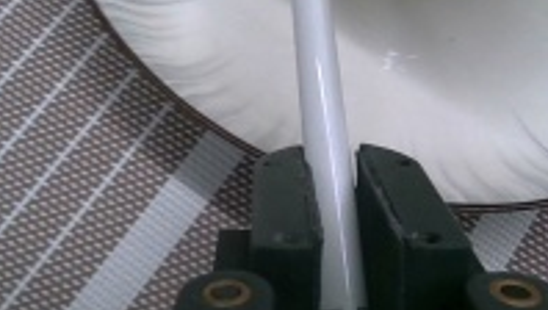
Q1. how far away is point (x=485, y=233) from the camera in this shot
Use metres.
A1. 0.147 metres.

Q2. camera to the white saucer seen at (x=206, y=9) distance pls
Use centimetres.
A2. 15.0 centimetres.

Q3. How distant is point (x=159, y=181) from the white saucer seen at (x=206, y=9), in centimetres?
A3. 4.4 centimetres.

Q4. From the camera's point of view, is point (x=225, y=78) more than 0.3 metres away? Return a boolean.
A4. False

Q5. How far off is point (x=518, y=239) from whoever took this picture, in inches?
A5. 5.8 inches.

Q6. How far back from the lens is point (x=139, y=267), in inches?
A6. 5.6 inches.

